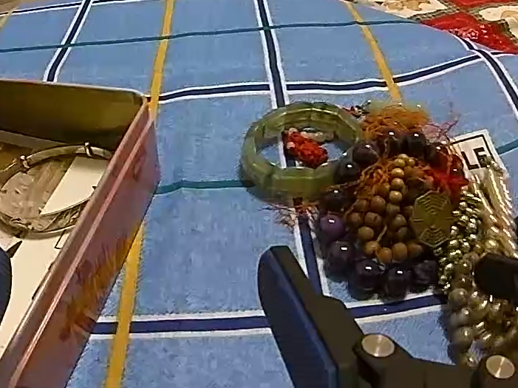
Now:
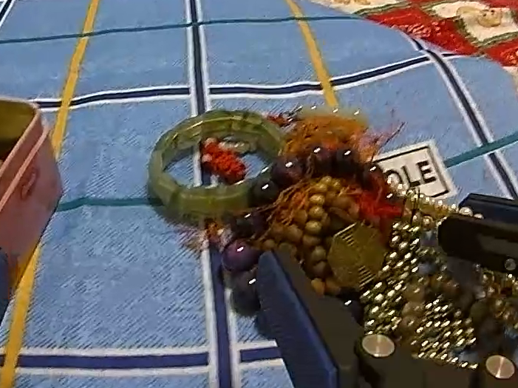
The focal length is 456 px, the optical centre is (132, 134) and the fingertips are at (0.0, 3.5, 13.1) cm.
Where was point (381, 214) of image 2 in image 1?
[451, 184]
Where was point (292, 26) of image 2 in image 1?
[355, 30]
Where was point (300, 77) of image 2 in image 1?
[366, 75]
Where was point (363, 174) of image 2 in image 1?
[430, 155]
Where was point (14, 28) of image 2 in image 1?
[94, 31]
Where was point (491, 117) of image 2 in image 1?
out of view
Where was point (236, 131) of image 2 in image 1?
[315, 122]
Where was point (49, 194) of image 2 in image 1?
[152, 177]
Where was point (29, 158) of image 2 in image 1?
[140, 141]
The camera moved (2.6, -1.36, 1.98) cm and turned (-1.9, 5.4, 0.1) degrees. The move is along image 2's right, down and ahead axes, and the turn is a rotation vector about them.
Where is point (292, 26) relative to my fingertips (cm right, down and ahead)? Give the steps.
In image 1: (355, 30)
Lens distortion: too large to triangulate
Depth by eye ≈ 30.4 cm
Right of the camera ≈ 11.3 cm
Down from the camera ≈ -7.7 cm
Offset = (right, down, depth) − fingertips = (11.3, -7.7, 30.4) − (0.0, 3.5, 13.1) = (11.3, -11.2, 17.3) cm
If I closed now, would that point be between the fingertips? no
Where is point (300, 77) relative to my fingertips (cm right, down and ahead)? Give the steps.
In image 1: (366, 75)
Lens distortion: too large to triangulate
Depth by eye ≈ 26.4 cm
Right of the camera ≈ 10.2 cm
Down from the camera ≈ -3.5 cm
Offset = (right, down, depth) − fingertips = (10.2, -3.5, 26.4) − (0.0, 3.5, 13.1) = (10.2, -7.0, 13.3) cm
If I closed now, would that point be between the fingertips? no
